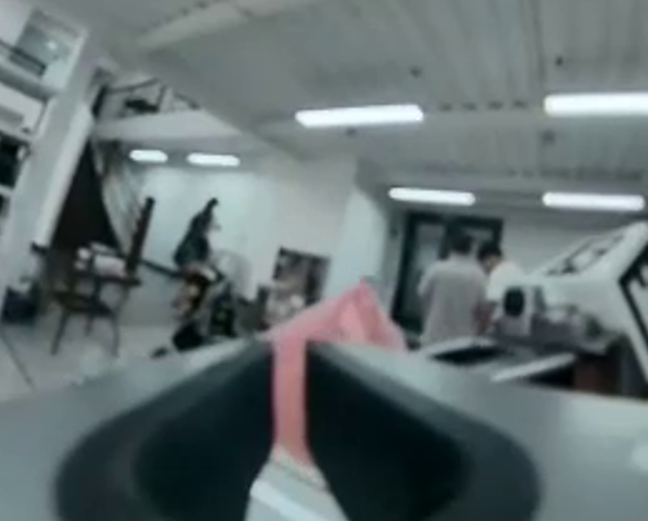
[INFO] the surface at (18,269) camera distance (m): 2.57
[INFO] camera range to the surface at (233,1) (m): 2.16
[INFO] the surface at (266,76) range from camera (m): 3.45
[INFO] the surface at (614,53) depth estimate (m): 2.05
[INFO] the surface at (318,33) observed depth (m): 2.60
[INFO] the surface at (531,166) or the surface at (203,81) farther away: surface at (531,166)
